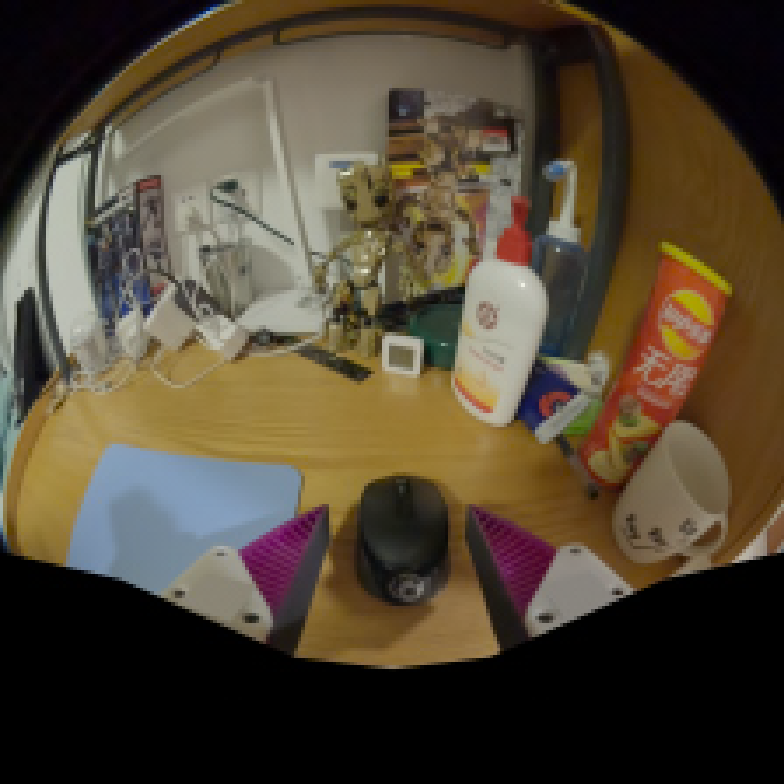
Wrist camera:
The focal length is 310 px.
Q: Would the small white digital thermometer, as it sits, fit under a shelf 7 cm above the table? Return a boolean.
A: true
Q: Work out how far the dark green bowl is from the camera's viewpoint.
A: 37.3 cm
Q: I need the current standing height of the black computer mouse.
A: 4.1 cm
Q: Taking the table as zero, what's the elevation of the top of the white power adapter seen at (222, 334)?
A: 4.3 cm
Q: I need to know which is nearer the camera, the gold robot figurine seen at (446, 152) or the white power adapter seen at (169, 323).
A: the gold robot figurine
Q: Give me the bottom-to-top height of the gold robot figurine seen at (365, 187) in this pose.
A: 21.5 cm
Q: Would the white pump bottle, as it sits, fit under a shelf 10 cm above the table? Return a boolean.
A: false
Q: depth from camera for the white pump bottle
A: 21.8 cm
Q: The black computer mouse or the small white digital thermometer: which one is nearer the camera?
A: the black computer mouse
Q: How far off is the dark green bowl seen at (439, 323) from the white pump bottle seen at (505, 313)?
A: 16.0 cm
